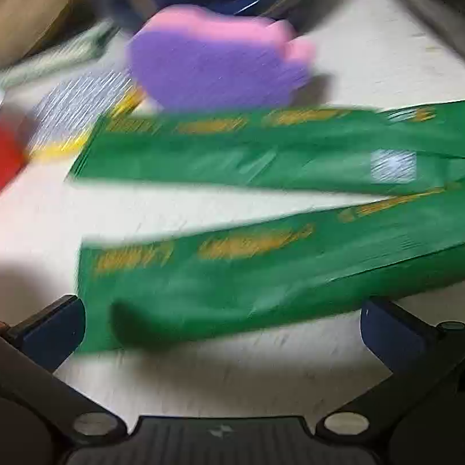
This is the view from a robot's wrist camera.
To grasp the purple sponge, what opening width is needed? about 5.5 centimetres
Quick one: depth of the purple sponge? about 23.2 centimetres
